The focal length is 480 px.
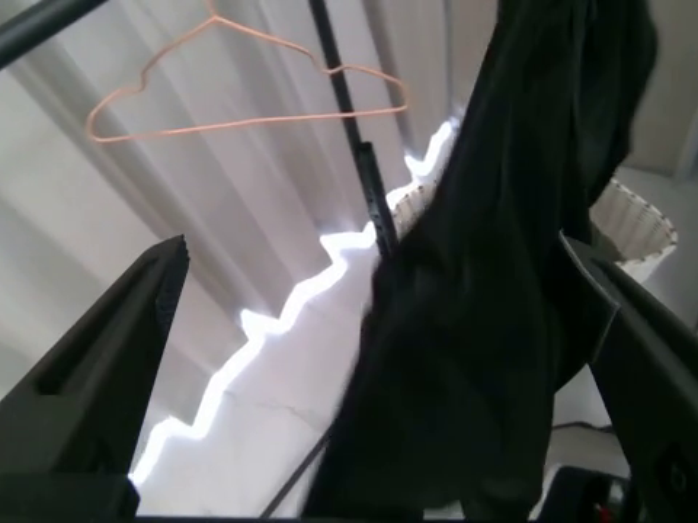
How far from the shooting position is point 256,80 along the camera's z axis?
1084mm

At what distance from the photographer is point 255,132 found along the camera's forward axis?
3.751 ft

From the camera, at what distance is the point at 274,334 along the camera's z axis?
1.42 metres

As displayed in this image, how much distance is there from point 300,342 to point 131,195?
64.4 centimetres

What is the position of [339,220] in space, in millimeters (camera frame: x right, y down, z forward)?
(-32, -133, 1540)

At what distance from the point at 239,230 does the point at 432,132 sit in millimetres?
871

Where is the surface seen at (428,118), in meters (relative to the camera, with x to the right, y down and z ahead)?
(0.279, -0.506, 1.686)

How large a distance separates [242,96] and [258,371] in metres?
0.75

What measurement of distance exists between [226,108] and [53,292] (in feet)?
1.76

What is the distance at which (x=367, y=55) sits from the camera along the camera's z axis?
1318mm

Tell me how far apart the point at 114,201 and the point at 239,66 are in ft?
1.31

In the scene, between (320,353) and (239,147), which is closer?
(239,147)

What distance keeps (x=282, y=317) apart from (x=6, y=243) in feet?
2.54

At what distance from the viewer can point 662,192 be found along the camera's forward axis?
1.44m

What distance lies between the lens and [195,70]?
96.1 centimetres

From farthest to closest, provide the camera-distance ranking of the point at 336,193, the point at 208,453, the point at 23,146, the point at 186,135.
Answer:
the point at 336,193, the point at 208,453, the point at 186,135, the point at 23,146

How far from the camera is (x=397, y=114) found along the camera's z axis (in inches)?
60.92

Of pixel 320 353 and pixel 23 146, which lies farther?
pixel 320 353

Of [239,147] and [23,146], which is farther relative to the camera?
[239,147]

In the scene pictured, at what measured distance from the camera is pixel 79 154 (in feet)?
2.82

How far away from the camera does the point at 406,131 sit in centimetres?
162.5

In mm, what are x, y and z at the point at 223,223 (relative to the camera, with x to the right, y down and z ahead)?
(-318, -96, 1182)

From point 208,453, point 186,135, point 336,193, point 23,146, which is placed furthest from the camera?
point 336,193
